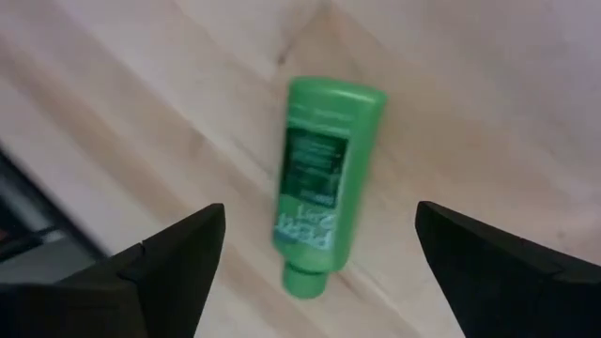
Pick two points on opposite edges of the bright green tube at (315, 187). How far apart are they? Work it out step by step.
Physical size ≈ 3.3 cm
Opposite edges: (280, 179), (359, 198)
Apparent size = sqrt((359 - 280)^2 + (198 - 179)^2) = 81 px
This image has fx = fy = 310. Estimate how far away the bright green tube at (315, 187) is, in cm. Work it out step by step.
Depth = focal length * physical size / apparent size = 310 * 3.3 / 81 = 12.6 cm
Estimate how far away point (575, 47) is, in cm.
9.8
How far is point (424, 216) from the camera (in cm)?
10.3
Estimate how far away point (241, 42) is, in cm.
14.2
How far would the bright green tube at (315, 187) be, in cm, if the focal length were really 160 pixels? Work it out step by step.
Depth = focal length * physical size / apparent size = 160 * 3.3 / 81 = 6.5 cm
